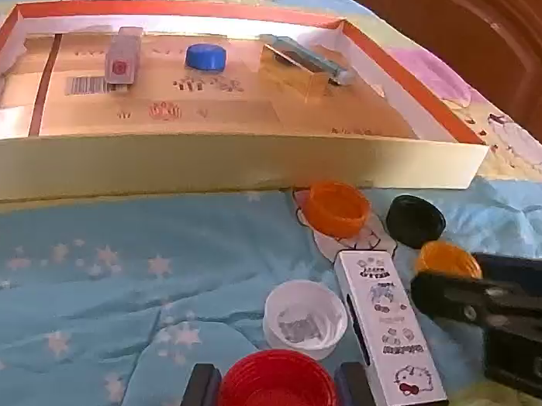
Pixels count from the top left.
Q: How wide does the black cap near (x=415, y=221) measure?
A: Approximately 3.0 centimetres.
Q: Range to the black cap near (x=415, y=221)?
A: Approximately 23.3 centimetres.
